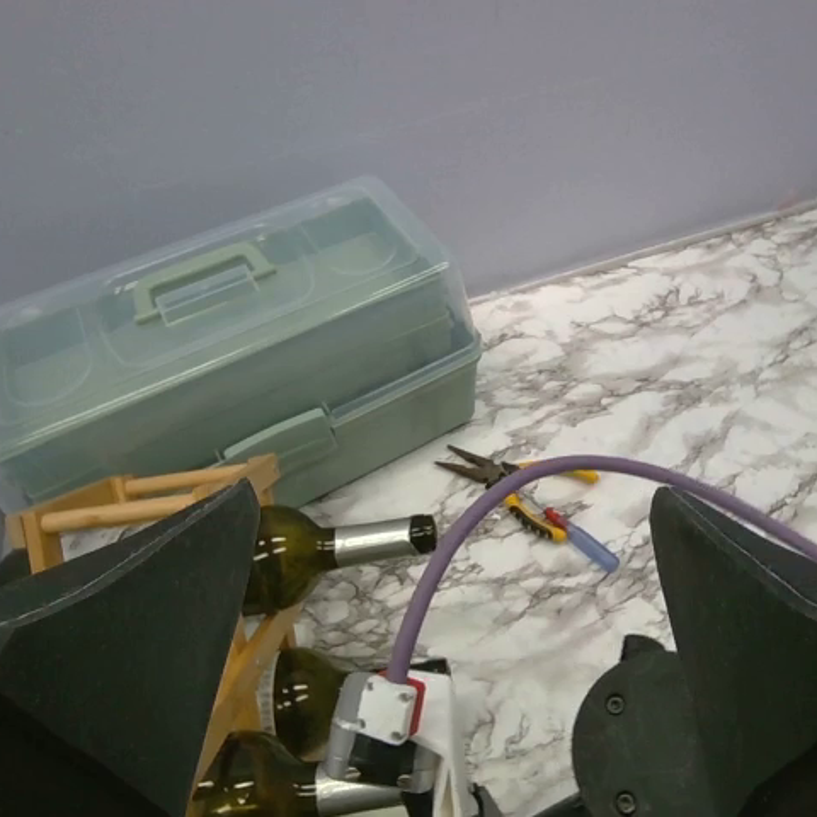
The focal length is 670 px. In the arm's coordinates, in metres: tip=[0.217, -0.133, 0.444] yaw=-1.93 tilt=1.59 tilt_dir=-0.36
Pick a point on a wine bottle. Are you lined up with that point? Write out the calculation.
Wine bottle: pixel (252, 778)
Spot straight below the gripper: below the image
Error right in the image: about -0.136 m
Error up in the image: about 0.004 m
Image right, in the arm's axes = (cos(yaw), sin(yaw)) = (cos(-1.93), sin(-1.93)) = (-0.352, -0.936)
Image up, in the arm's axes = (-sin(yaw), cos(yaw)) = (0.936, -0.352)
Move = error right * image right + error up * image up = -0.136 * (-0.352, -0.936) + 0.004 * (0.936, -0.352) = (0.052, 0.126) m
Goal = tip + move = (0.217, -0.133) + (0.052, 0.126) = (0.269, -0.007) m
Length of the move = sqrt(0.052^2 + 0.126^2) = 0.136 m
Lined up (within 0.02 m)? 0.136 >= 0.02, so no
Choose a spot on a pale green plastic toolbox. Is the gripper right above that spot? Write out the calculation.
Pale green plastic toolbox: pixel (302, 332)
Spot straight below the gripper: below the image
Error right in the image: about -0.155 m
Error up in the image: about 0.323 m
Image right, in the arm's axes = (cos(yaw), sin(yaw)) = (cos(-1.93), sin(-1.93)) = (-0.352, -0.936)
Image up, in the arm's axes = (-sin(yaw), cos(yaw)) = (0.936, -0.352)
Move = error right * image right + error up * image up = -0.155 * (-0.352, -0.936) + 0.323 * (0.936, -0.352) = (0.357, 0.031) m
Goal = tip + move = (0.217, -0.133) + (0.357, 0.031) = (0.574, -0.102) m
Length of the move = sqrt(0.357^2 + 0.031^2) = 0.358 m
Lined up (within 0.02 m)? 0.358 >= 0.02, so no
